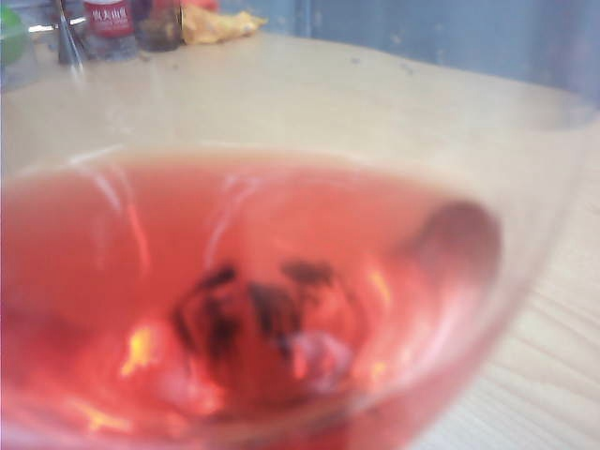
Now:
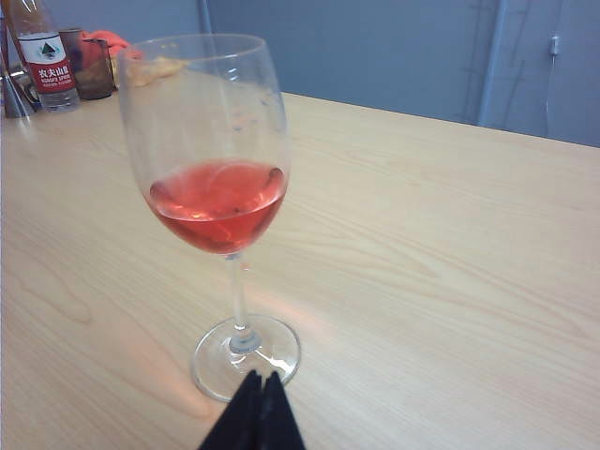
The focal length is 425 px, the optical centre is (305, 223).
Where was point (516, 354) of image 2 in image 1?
out of view
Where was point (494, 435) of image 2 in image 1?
out of view
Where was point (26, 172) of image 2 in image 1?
[50, 126]
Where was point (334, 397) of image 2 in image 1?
out of view
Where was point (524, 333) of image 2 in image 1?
out of view
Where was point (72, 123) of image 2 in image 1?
[124, 75]
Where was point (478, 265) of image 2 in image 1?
out of view
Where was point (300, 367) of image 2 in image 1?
out of view
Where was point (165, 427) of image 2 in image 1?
out of view
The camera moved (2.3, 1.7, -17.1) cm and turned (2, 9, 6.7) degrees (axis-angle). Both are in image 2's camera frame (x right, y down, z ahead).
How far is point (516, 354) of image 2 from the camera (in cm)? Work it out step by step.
In image 1: out of view, so can't triangulate
Estimated depth: about 29.7 cm
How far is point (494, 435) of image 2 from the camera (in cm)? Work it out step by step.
In image 1: out of view, so can't triangulate
Estimated depth: about 24.8 cm
